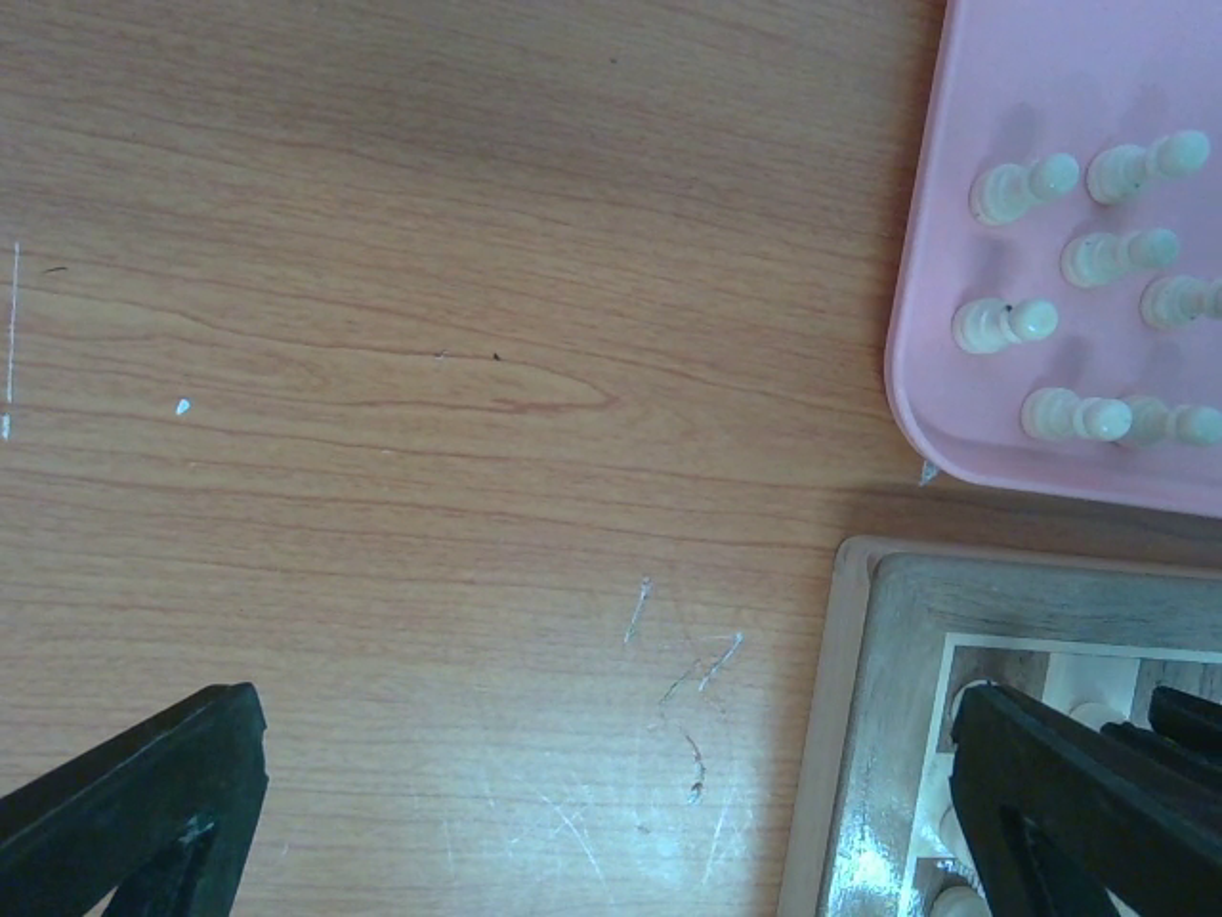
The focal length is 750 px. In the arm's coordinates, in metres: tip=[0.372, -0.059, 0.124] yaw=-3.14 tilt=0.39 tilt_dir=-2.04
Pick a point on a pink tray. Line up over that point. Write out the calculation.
Pink tray: pixel (1041, 77)
Spot straight below the gripper: (534, 555)
Offset right in the image: about 0.144 m
Offset up in the image: about 0.134 m
Image right, in the arm's axes = (cos(yaw), sin(yaw)) = (cos(-3.14), sin(-3.14)) = (-1.000, -0.002)
Image up, in the arm's axes = (-sin(yaw), cos(yaw)) = (0.002, -1.000)
Move = offset right * image right + offset up * image up = 0.144 * (-1.000, -0.002) + 0.134 * (0.002, -1.000) = (-0.144, -0.134) m
Target = tip + move = (0.372, -0.059) + (-0.144, -0.134) = (0.228, -0.193) m
Distance to move = sqrt((-0.144)^2 + (-0.134)^2) = 0.197 m
Lined up to begin with (within 0.02 m)? 0.197 >= 0.02, so no
